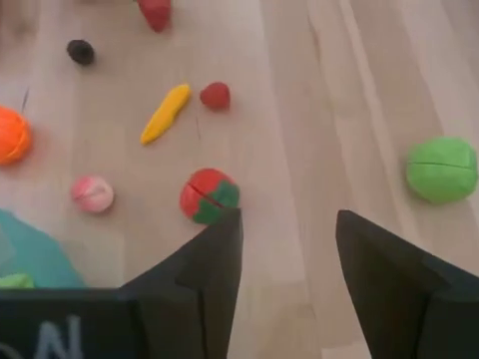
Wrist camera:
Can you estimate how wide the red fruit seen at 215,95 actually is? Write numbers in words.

Three centimetres

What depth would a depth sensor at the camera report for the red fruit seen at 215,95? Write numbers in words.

Twenty-nine centimetres

